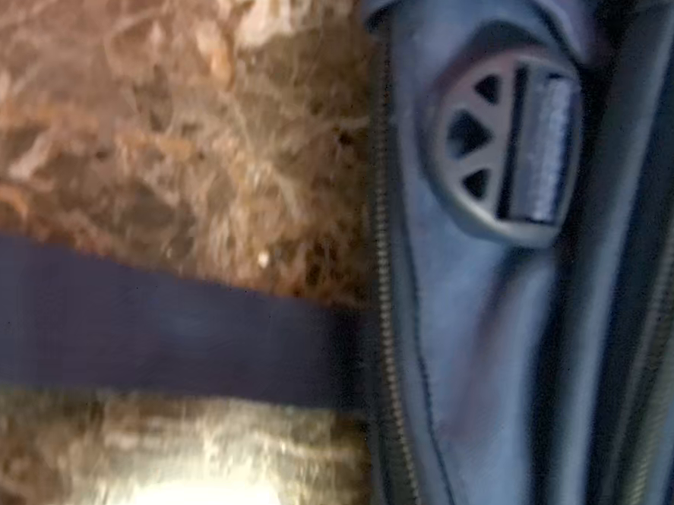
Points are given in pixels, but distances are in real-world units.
<question>So how far is the point at 362,319 from the point at 241,414?</question>
<answer>3.7 cm</answer>
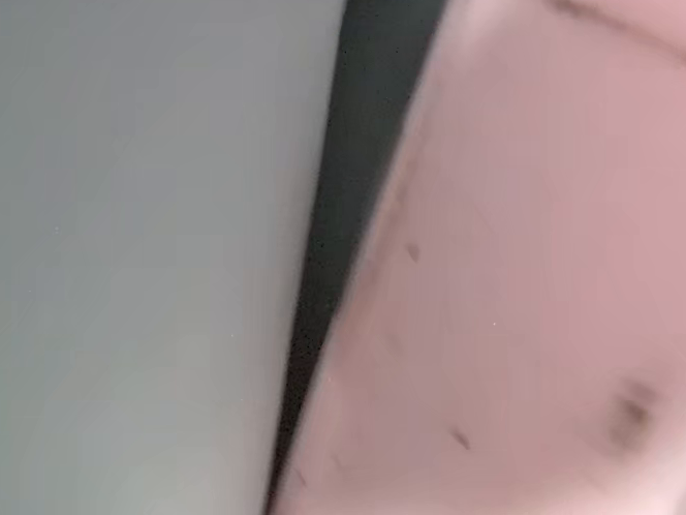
<question>So how far is the point at 533,189 from the point at 675,178?</question>
<answer>2.3 cm</answer>
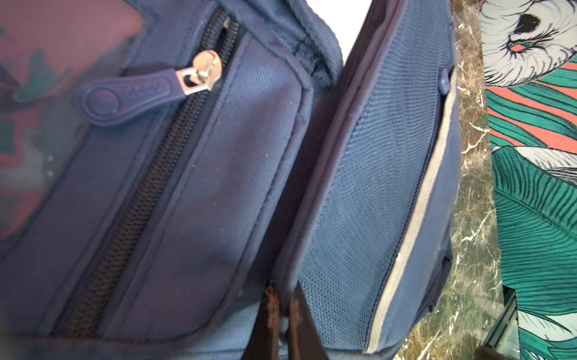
<question>So how far is the point at 168,113 from the point at 278,347?</question>
<answer>8.5 cm</answer>
